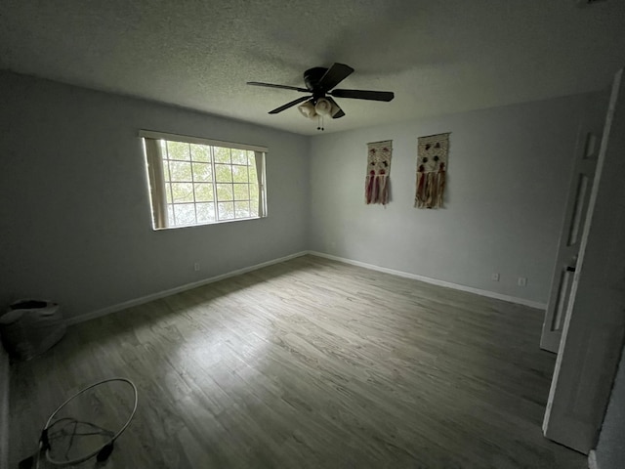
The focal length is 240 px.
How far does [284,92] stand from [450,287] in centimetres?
348

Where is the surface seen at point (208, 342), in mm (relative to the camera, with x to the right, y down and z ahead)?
(-1001, 1039, 2271)

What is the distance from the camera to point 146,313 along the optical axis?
279 cm

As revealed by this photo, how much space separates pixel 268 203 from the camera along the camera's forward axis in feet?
14.4

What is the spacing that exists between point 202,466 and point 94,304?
2392 mm

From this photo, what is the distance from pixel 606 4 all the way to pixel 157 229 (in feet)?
13.7

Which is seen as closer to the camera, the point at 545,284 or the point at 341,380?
the point at 341,380

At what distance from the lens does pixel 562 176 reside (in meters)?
2.66

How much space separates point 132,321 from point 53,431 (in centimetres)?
126

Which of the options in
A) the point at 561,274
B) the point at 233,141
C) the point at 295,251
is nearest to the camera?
the point at 561,274

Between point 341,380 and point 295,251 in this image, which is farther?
point 295,251

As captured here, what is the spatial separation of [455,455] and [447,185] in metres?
3.11

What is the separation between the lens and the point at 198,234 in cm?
350

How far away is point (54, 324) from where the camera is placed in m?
2.19

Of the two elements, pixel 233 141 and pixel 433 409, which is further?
pixel 233 141

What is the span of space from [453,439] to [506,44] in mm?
2611

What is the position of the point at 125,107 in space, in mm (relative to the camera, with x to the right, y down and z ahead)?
(-2136, -1445, 2695)

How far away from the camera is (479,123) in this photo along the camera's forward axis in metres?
3.10

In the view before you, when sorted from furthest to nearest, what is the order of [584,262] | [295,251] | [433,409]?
[295,251] > [433,409] > [584,262]

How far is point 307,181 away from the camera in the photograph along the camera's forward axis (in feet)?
16.7

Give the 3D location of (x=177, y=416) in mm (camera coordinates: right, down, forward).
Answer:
(-878, 1182, 1531)

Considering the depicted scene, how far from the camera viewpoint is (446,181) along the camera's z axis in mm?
3434

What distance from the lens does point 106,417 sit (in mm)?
1524
